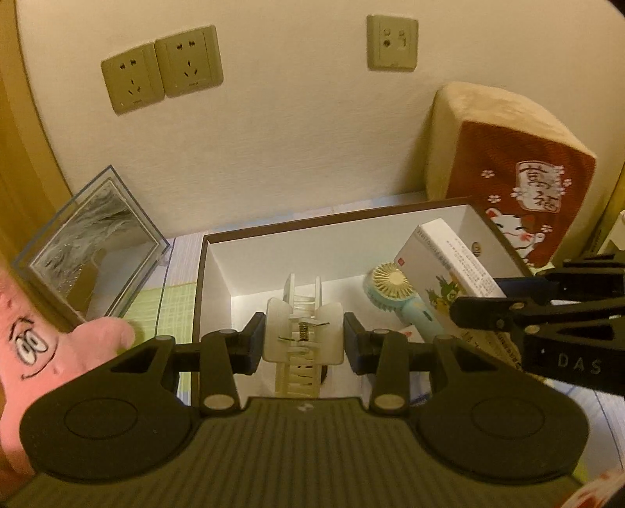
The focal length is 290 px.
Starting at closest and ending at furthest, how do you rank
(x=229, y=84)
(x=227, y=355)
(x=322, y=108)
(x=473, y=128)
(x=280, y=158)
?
(x=227, y=355) → (x=473, y=128) → (x=229, y=84) → (x=322, y=108) → (x=280, y=158)

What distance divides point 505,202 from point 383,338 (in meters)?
0.351

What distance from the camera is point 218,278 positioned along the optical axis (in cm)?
34.6

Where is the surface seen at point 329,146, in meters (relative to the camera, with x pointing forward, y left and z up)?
(0.451, -0.038, 0.163)

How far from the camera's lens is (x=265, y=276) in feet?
1.227

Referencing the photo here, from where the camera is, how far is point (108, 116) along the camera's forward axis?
1.069ft

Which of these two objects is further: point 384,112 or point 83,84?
point 384,112

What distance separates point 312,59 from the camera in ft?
1.151

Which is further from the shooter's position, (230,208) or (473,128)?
(230,208)

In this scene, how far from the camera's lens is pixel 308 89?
0.380 metres

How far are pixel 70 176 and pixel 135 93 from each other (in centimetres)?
18.7

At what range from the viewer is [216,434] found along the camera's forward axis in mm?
49

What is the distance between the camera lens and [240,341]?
103mm

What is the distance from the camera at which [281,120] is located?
1.330 feet

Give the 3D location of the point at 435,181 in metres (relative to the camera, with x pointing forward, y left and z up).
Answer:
(0.428, -0.209, 0.107)

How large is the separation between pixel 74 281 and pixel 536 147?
619 millimetres

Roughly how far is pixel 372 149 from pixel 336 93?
11.9cm

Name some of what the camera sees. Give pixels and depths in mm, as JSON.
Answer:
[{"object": "white hair clip", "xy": [302, 332], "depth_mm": 138}, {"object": "open box", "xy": [211, 251], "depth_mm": 328}]
